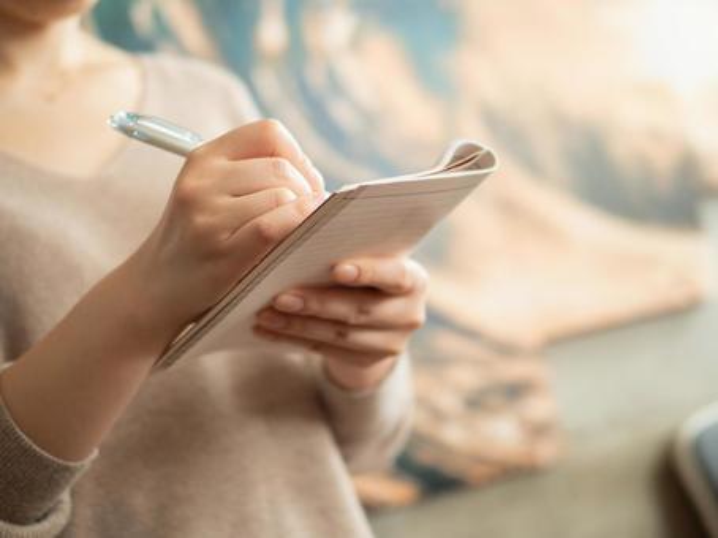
(1) How long is the notebook seen at <336, 242>?
a. 95 millimeters b. 198 millimeters c. 137 millimeters d. 66 millimeters
Solution: b
(2) Checking: how far is the pen seen at <155, 132> from my camera right now?
a. 1361 millimeters b. 937 millimeters c. 645 millimeters d. 1976 millimeters
Solution: c
(3) Could you tell me whether the pen seen at <155, 132> would fit into a gap 30 millimeters wide?
a. Yes b. No
Solution: a
(4) Camera distance of the notebook seen at <336, 242>?
a. 1049 millimeters b. 622 millimeters
Solution: b
